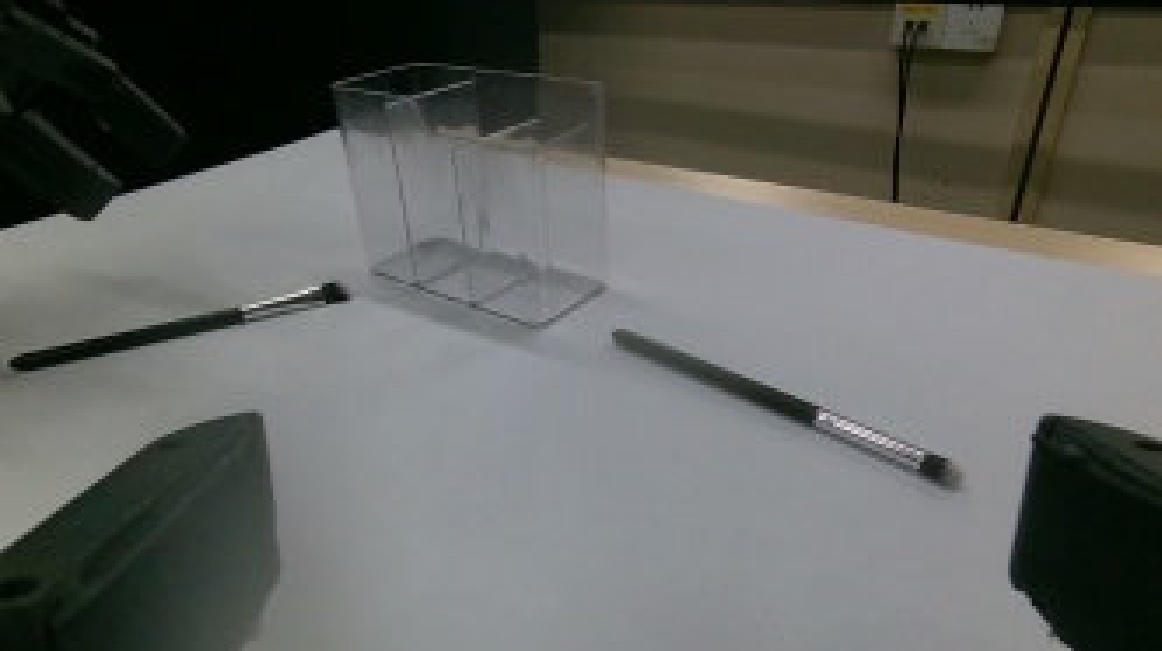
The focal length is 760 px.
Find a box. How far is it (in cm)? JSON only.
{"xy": [477, 187], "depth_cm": 33.5}
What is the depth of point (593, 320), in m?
0.363
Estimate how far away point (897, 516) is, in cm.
24.2
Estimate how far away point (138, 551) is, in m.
0.063
